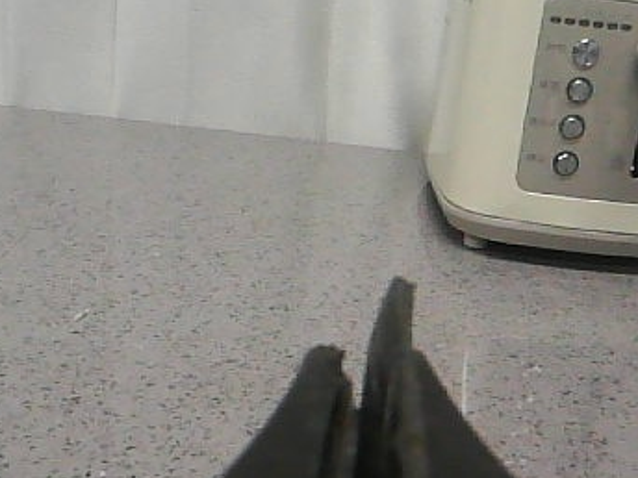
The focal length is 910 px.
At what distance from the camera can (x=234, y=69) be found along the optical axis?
76.4cm

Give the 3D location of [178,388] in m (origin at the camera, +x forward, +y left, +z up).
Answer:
(0.353, 0.053, -0.057)

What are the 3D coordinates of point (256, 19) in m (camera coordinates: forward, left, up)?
(0.748, 0.051, 0.181)

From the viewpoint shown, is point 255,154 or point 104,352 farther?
point 255,154

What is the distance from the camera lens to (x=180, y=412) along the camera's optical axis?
33.5cm

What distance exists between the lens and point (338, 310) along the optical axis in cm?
43.4

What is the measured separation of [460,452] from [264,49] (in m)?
0.690

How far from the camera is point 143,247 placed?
49.4cm

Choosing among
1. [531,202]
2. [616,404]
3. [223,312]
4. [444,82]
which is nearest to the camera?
[616,404]

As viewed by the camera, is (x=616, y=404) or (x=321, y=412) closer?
(x=321, y=412)

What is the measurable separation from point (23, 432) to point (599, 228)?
0.325 m

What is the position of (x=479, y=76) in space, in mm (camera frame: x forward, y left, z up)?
(502, -90, 91)

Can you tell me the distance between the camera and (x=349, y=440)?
11.2 cm

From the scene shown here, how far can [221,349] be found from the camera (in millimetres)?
386

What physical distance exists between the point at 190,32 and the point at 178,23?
0.037 feet

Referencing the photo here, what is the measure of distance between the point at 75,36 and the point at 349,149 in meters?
0.244

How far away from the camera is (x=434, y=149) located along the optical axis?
60.9cm

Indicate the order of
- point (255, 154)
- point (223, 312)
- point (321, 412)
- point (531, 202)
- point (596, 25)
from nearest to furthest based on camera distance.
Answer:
point (321, 412) → point (223, 312) → point (596, 25) → point (531, 202) → point (255, 154)

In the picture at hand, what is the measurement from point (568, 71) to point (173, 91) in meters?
0.392

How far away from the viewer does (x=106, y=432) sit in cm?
32.0

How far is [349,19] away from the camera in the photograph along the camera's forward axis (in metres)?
0.745

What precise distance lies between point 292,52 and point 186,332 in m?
0.409

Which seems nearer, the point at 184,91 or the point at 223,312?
the point at 223,312
